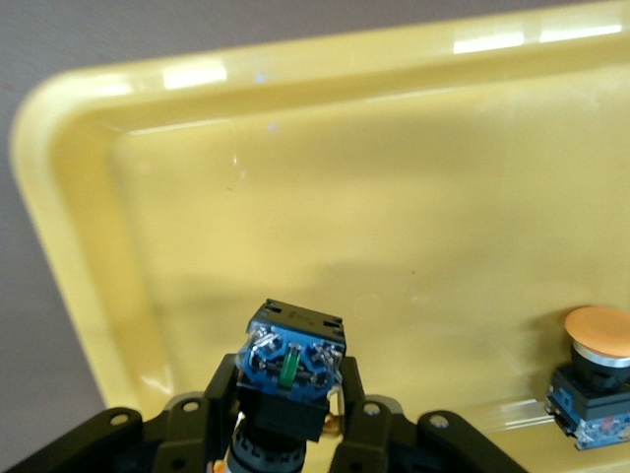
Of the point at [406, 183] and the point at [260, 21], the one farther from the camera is the point at [406, 183].
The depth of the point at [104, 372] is 18 cm.
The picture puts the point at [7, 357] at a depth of 20 cm.
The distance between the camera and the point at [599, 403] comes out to 21 cm.
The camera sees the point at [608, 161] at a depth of 20 cm.
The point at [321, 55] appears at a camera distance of 15 cm.
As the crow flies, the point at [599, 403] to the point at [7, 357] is 33 cm.
